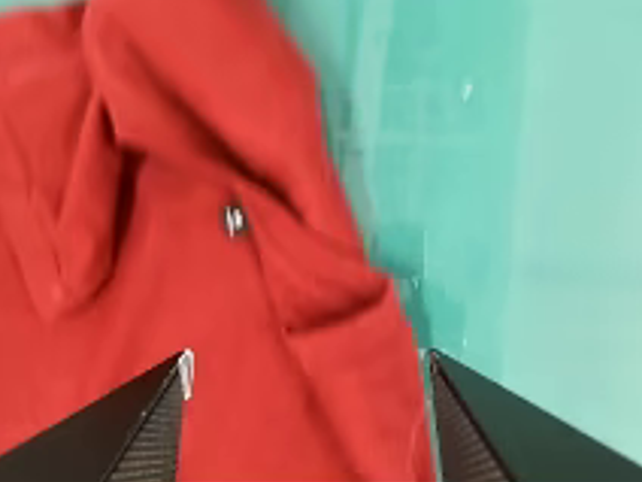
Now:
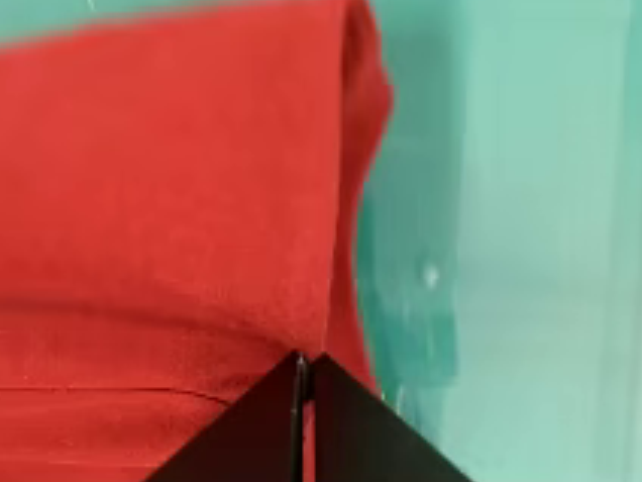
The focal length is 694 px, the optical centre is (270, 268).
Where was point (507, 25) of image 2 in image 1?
out of view
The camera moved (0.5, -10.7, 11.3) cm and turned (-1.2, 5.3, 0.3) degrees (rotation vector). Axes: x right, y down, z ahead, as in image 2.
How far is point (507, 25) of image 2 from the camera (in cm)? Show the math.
Same point in image 1: out of view, so can't triangulate
Depth ≈ 25.0 cm
